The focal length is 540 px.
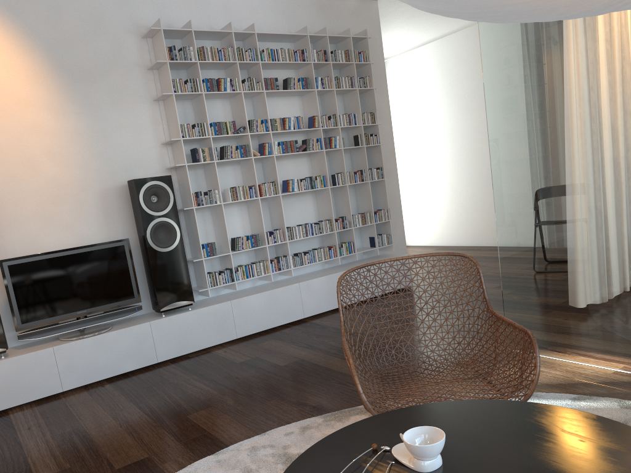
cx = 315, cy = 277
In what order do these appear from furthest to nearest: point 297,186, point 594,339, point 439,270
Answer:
1. point 297,186
2. point 594,339
3. point 439,270

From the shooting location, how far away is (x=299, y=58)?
461 cm

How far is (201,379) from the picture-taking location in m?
3.49

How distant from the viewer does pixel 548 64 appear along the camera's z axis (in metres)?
2.64

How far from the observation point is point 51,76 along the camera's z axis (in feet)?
12.3

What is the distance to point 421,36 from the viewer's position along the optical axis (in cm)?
699

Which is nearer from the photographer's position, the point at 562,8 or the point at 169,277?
the point at 562,8

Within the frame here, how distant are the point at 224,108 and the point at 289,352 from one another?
212 cm

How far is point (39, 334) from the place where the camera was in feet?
11.9

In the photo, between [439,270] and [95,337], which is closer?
[439,270]

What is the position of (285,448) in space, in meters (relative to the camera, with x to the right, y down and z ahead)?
(-0.13, 0.74, 2.37)

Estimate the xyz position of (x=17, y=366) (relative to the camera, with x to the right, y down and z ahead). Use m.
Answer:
(-1.87, 0.56, 3.41)

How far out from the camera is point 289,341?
13.3 ft

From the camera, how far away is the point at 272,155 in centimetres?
450

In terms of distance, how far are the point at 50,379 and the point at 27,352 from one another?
0.74 feet

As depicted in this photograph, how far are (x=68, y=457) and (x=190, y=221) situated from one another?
2.11 metres

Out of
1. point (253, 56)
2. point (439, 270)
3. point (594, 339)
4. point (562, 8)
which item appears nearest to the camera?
point (562, 8)

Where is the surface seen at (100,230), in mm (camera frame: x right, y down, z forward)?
(-1574, -342, 3984)

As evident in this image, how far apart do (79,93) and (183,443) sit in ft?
8.73

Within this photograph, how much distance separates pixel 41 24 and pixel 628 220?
12.4ft

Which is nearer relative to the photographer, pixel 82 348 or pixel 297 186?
pixel 82 348

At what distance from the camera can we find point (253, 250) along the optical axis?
15.5 ft

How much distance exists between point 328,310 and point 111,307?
185 cm
